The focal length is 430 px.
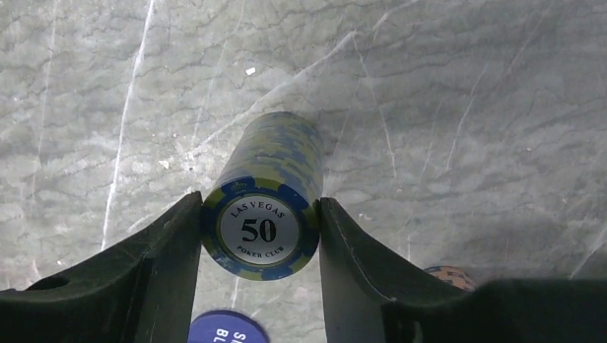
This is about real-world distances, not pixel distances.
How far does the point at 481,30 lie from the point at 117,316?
166mm

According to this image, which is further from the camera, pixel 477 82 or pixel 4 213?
pixel 4 213

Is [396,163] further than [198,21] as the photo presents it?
Yes

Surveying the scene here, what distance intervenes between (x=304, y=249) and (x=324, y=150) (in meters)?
0.069

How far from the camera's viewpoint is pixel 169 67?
0.185 meters

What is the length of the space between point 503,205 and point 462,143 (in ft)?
0.124

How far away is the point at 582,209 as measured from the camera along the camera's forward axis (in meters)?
0.204

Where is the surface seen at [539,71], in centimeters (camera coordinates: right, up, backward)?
(9.6, 4.1, -17.9)

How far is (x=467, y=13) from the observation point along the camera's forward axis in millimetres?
170

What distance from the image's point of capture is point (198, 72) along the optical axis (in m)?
0.185

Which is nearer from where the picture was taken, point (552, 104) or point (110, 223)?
point (552, 104)

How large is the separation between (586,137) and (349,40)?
11.0 centimetres

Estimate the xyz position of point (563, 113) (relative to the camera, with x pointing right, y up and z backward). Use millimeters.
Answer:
(109, 25, -185)

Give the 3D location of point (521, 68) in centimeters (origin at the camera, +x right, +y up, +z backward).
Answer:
(8.9, 4.2, -17.8)

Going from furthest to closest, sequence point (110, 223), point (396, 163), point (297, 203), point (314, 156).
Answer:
point (110, 223), point (396, 163), point (314, 156), point (297, 203)

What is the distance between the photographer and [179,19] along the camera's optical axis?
0.577 feet

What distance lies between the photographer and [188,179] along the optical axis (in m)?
0.208

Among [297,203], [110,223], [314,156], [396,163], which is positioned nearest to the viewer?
[297,203]

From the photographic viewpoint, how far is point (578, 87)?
18.1cm

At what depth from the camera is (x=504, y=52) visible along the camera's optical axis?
0.176 metres

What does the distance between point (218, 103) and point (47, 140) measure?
90 millimetres

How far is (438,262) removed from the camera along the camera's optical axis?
0.220 m

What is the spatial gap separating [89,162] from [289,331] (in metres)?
0.142
